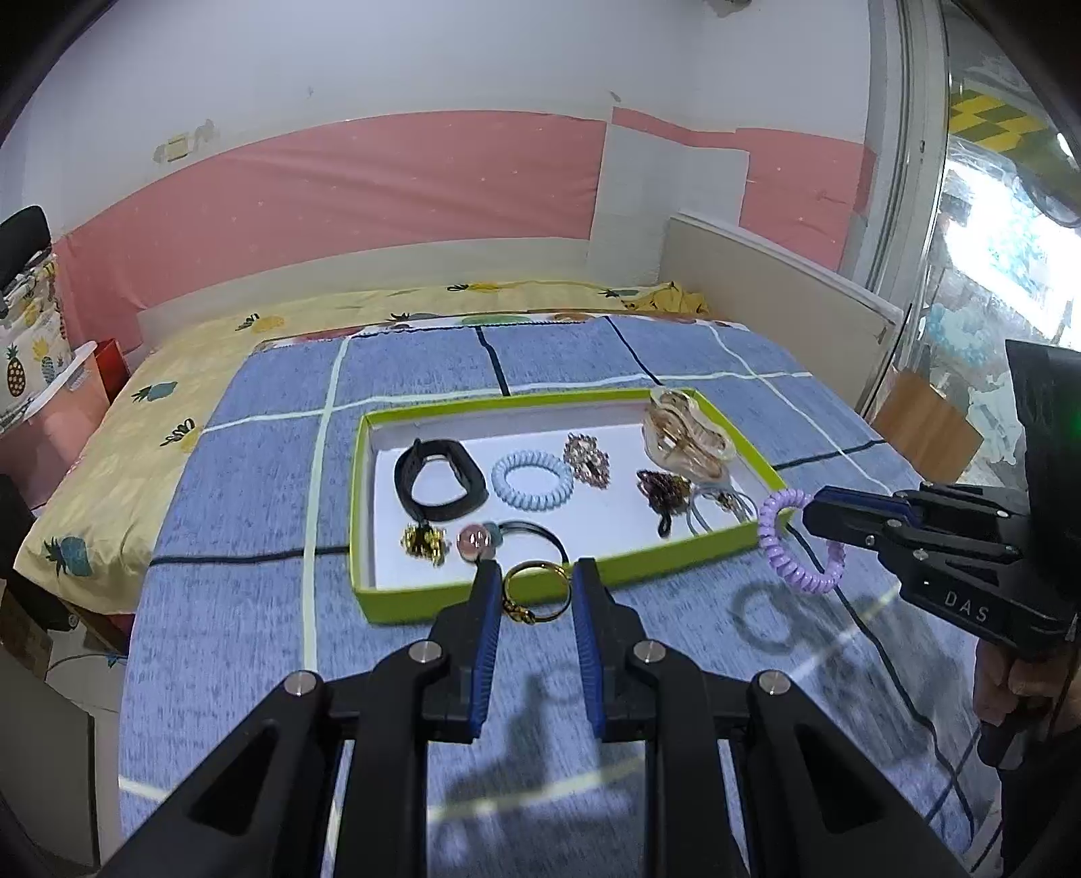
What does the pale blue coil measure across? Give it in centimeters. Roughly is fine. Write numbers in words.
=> five centimetres
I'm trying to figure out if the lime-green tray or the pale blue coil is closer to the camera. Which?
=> the lime-green tray
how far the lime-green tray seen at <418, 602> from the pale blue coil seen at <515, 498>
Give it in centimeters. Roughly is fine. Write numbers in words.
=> ten centimetres
